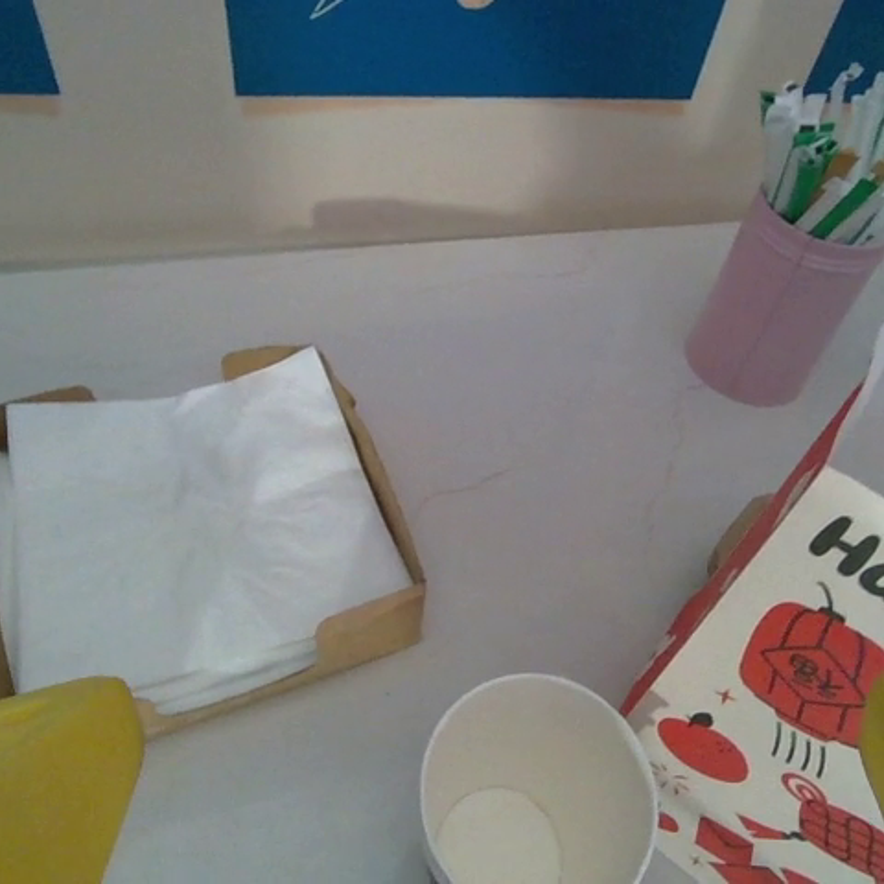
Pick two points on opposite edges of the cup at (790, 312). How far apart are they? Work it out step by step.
Actual size ~ 9.7 cm
Endpoints: (718, 278), (833, 332)
Size in the image = sqrt((833 - 718)**2 + (332 - 278)**2) = 127 px
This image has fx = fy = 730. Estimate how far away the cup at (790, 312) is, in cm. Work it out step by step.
Distance = focal length * actual size / size in the image = 730 * 9.7 / 127 = 55.8 cm
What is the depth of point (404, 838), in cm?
35.7
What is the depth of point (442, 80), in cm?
60.9
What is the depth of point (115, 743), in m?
0.089
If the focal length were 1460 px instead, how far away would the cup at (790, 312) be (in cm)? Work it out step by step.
Distance = focal length * actual size / size in the image = 1460 * 9.7 / 127 = 111.5 cm
